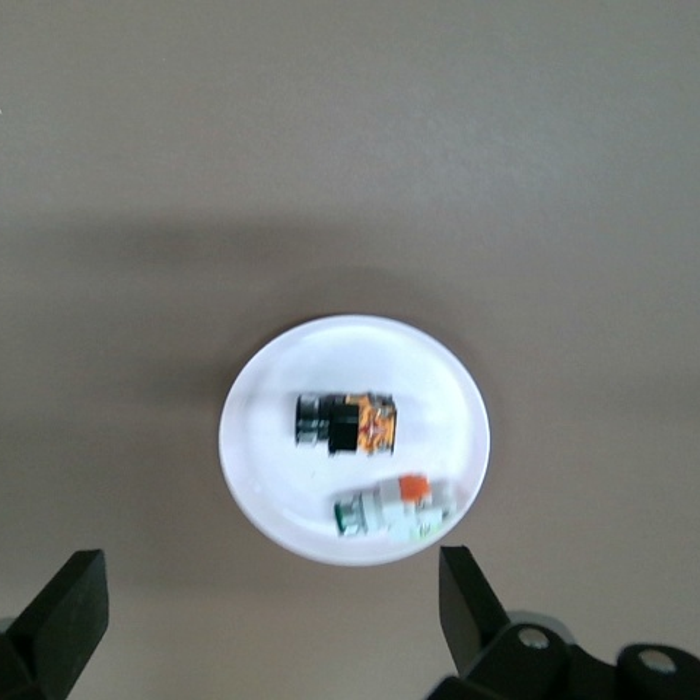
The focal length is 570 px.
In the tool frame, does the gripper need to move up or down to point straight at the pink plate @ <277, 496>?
Down.

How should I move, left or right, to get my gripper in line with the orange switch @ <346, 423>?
Right.

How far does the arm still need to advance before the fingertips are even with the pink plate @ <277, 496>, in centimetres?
24.5 cm.

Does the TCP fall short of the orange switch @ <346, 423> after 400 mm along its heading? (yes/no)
No.

